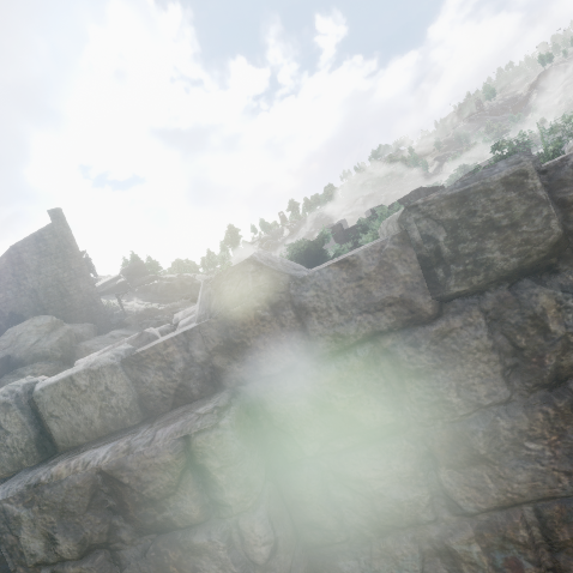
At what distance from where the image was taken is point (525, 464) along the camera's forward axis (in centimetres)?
146

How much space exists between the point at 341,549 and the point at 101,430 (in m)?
1.23

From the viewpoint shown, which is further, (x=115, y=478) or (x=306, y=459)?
(x=306, y=459)

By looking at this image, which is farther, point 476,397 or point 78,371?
point 78,371

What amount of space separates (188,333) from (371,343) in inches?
30.2

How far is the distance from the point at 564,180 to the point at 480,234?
0.30m

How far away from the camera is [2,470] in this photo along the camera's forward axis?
5.83 ft

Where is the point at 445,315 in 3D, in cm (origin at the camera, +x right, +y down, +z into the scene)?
(58, 12, 146)

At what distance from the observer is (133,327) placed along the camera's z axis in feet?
111

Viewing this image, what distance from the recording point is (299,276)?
171 centimetres

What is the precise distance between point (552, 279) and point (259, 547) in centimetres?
142

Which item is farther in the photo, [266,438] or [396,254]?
[266,438]

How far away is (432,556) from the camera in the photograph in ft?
5.12

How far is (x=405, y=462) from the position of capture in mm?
1537

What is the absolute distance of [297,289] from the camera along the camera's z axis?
5.08ft

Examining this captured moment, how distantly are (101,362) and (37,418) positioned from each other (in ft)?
1.77

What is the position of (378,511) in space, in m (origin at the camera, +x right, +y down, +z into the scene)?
(0.39, 0.97, 1.58)

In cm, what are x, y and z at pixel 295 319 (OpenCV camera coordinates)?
(3, 14, 156)

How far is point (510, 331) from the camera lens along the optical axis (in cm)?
143

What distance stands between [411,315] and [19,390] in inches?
74.3

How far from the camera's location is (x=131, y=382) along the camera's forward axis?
1.71 meters
